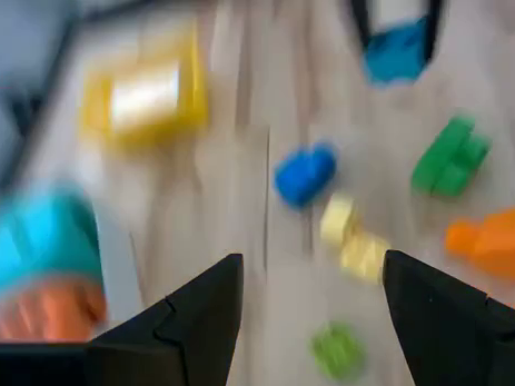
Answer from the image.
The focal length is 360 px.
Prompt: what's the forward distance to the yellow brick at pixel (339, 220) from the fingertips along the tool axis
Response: The yellow brick at pixel (339, 220): 6.6 in.

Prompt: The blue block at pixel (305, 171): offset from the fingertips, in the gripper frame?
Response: In gripper coordinates, the offset from the fingertips to the blue block at pixel (305, 171) is 0.4 in to the right, 1.0 in down and 8.3 in forward.

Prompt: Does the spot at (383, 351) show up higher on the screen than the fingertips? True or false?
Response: False.

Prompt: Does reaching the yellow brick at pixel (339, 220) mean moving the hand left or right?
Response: From what I can see, right.

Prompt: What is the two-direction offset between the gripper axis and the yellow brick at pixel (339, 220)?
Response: Move the gripper 1.4 in to the right and 2.2 in down.

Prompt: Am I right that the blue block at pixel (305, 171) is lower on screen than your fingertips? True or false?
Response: False.

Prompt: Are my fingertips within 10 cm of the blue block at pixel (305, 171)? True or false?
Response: false

